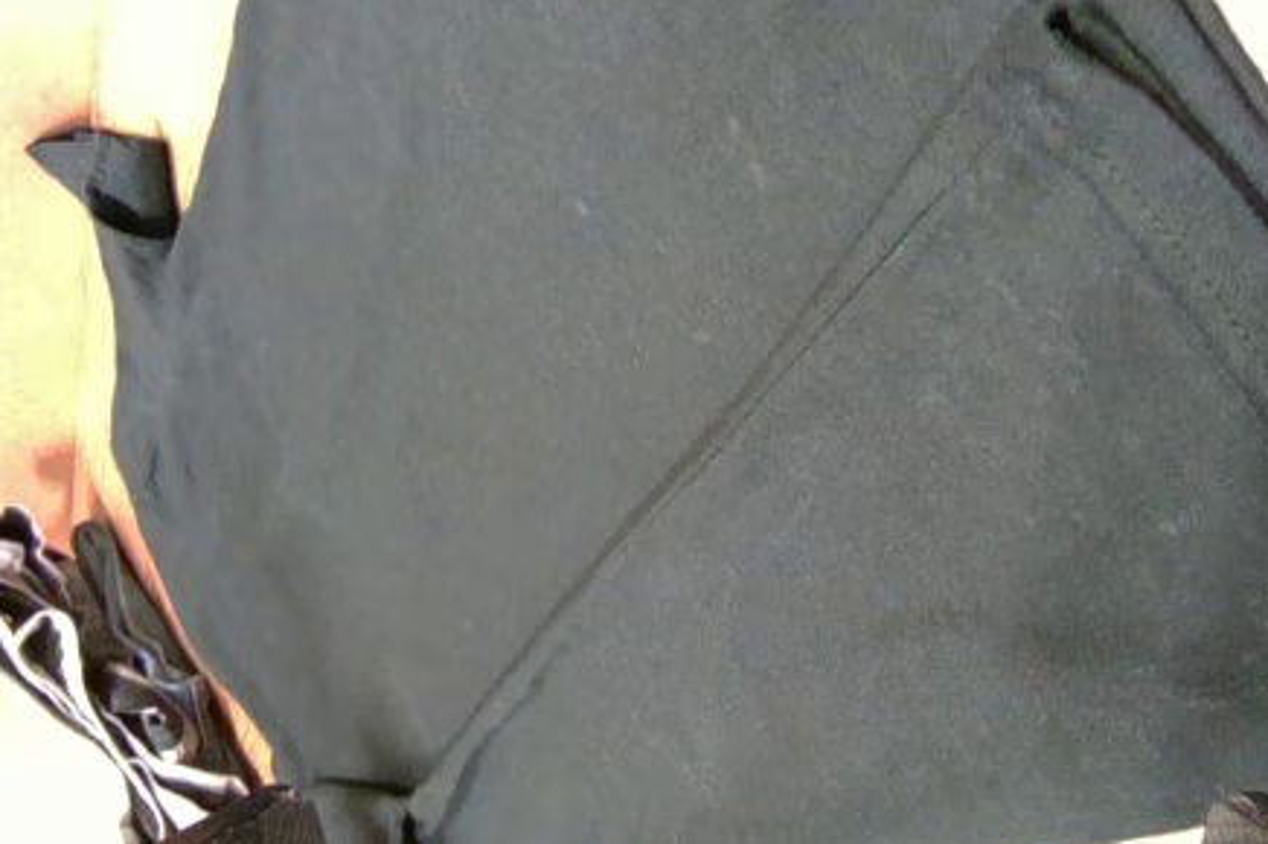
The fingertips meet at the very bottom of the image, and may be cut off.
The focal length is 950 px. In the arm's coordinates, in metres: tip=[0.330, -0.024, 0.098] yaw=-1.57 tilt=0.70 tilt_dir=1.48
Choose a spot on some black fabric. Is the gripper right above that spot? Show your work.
Black fabric: pixel (830, 487)
Going straight down, the gripper lands at: (1141, 524)
Error right in the picture ≈ -0.071 m
Error up in the picture ≈ -0.011 m, ignoring height (the point only appears above the landing spot because of the viewpoint)
Picture right, in the arm's axes = (cos(yaw), sin(yaw)) = (cos(-1.57), sin(-1.57)) = (0.001, -1.000)
Picture up, in the arm's axes = (-sin(yaw), cos(yaw)) = (1.000, 0.001)
Move = error right × picture right + error up × picture up = -0.071 × (0.001, -1.000) + (-0.011) × (1.000, 0.001) = (-0.011, 0.071) m
Goal = tip + move = (0.330, -0.024) + (-0.011, 0.071) = (0.319, 0.047) m
Distance to move = √((-0.011)² + 0.071²) = 0.072 m
Lined up (within 0.02 m)? 0.072 ≥ 0.02, so no
